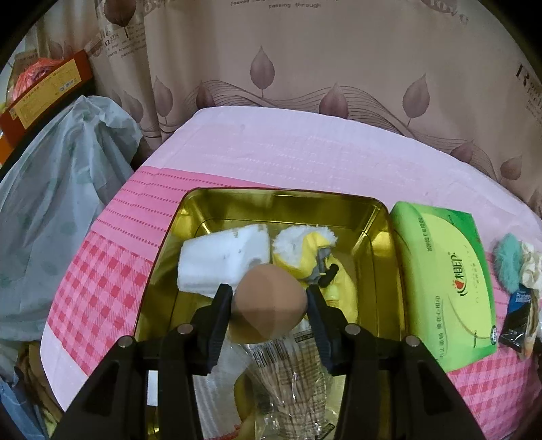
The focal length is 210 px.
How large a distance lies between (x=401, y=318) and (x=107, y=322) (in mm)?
257

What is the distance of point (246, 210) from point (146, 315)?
124mm

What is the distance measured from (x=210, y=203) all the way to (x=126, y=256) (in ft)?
0.39

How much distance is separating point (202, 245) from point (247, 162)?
0.475ft

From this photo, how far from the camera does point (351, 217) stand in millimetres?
176

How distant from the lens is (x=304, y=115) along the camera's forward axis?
33.1cm

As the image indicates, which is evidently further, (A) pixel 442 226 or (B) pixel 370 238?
(B) pixel 370 238

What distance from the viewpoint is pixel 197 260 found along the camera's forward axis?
15.2 cm

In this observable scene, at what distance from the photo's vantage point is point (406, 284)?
0.11 meters

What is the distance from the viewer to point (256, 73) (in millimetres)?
309

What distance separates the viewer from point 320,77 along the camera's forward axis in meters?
0.28

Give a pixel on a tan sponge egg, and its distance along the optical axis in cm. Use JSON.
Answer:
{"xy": [269, 301], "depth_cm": 10.9}

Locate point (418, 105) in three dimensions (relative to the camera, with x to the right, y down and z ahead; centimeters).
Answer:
(26.4, -22.4, 23.8)

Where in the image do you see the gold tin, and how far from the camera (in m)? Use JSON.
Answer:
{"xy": [379, 217], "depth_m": 0.155}

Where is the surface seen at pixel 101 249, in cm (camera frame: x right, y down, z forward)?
(-20.9, 2.0, 20.0)

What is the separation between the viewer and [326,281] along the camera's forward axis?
13.6cm

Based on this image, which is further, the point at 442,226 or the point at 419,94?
the point at 419,94

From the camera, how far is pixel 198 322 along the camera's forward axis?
0.08 metres

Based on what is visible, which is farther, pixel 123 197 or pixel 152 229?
pixel 123 197
